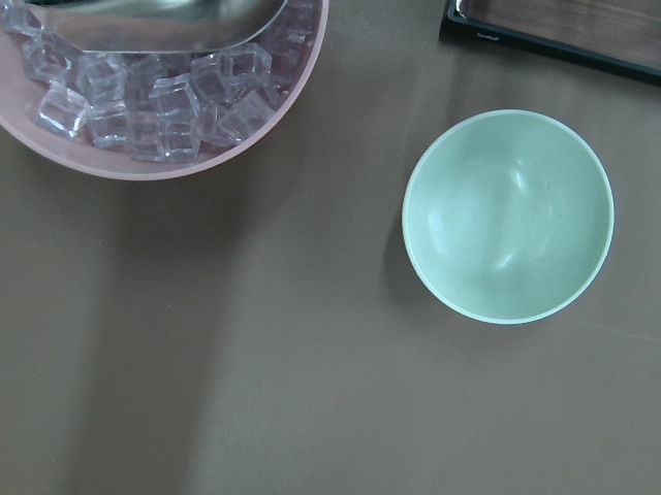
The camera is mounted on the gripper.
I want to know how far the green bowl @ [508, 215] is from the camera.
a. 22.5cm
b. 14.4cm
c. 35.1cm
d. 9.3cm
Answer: c
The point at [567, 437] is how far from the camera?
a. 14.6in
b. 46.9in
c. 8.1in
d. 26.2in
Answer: a
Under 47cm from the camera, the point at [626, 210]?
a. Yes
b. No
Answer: a
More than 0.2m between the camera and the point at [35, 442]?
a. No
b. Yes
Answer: b
